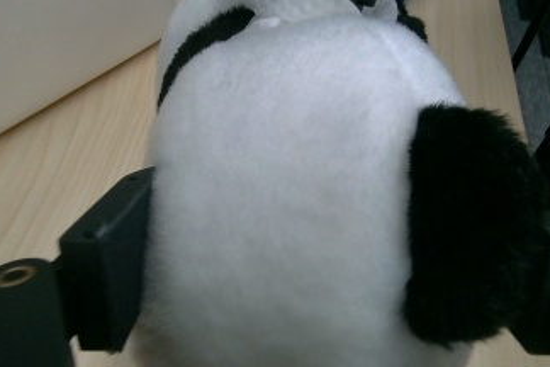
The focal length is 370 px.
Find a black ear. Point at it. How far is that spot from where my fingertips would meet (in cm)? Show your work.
Where the fingertips would meet: pixel (304, 187), depth ≈ 11.4 cm
Black ear: pixel (476, 238), depth ≈ 5.8 cm
Forward = object depth - fingertip depth = 5.8 - 11.4 = -5.6 cm
Right of the fingertips ≈ 2.3 cm
Down from the fingertips ≈ 0.5 cm
Total distance = sqrt(forward^2 + right^2 + down^2) = sqrt((-5.6)^2 + 2.3^2 + 0.5^2) = 6.1 cm
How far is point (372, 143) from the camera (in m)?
0.07
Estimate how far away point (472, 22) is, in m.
0.34
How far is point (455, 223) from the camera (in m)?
0.06
